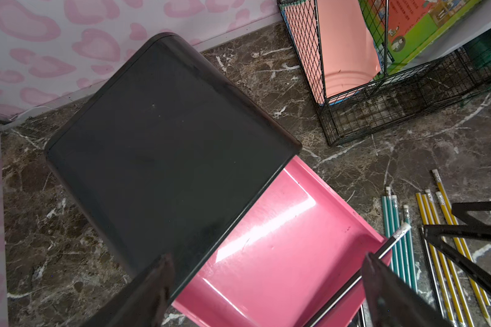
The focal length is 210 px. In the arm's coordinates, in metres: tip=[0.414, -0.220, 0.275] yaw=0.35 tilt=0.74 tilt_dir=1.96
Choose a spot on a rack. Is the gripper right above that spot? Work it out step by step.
Rack: pixel (400, 96)
Going straight down, the gripper lands at: (271, 231)
Error right in the image ≈ 0.235 m
Error up in the image ≈ 0.205 m
Image right, in the arm's axes = (cos(yaw), sin(yaw)) = (cos(0.35), sin(0.35)) = (0.939, 0.343)
Image up, in the arm's axes = (-sin(yaw), cos(yaw)) = (-0.343, 0.939)
Move = error right × image right + error up × image up = 0.235 × (0.939, 0.343) + 0.205 × (-0.343, 0.939) = (0.150, 0.273) m
Target = tip + move = (0.414, -0.220) + (0.150, 0.273) = (0.564, 0.053) m
Length of the move = √(0.150² + 0.273²) = 0.311 m
Lined up (within 0.02 m)? 0.311 ≥ 0.02, so no
